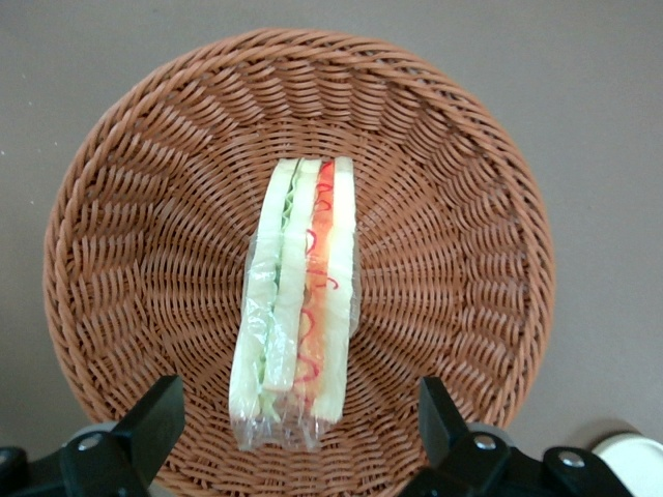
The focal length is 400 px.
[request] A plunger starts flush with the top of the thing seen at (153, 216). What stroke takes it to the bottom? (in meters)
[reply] 0.048 m.
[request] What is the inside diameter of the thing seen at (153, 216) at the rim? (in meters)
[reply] 0.261 m.
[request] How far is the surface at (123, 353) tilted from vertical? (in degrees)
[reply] 31 degrees.
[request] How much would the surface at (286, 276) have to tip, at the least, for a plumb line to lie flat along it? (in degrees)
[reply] 59 degrees.
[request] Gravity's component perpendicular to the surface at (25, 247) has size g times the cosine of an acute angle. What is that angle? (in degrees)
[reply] 0 degrees.
